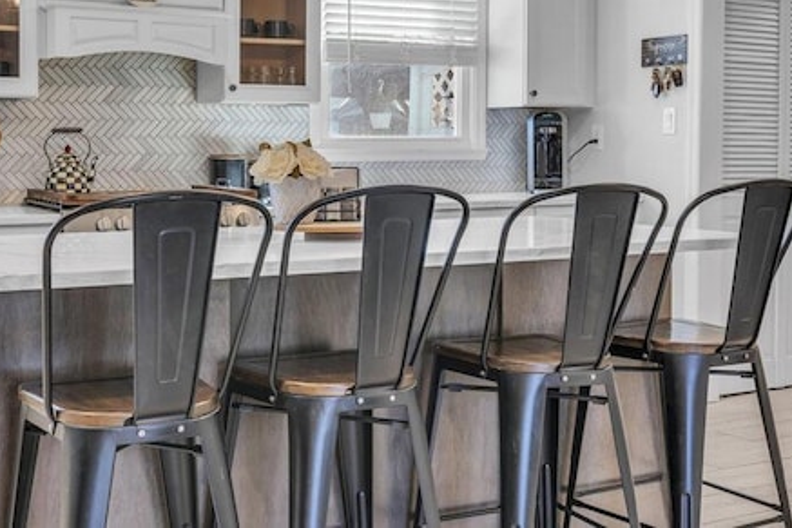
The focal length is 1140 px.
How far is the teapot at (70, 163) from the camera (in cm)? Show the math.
Edges: (70, 126), (70, 193)
Actual size ≈ 28.5 cm
Size in the image = 193 - 126 = 67 px
Distance = focal length × actual size / size in the image = 1140 × 28.5 / 67 = 484.9 cm
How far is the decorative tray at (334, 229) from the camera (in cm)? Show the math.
Edges: (297, 230), (363, 230)
Actual size ≈ 17.0 cm
Size in the image = 363 - 297 = 66 px
Distance = focal length × actual size / size in the image = 1140 × 17.0 / 66 = 293.6 cm
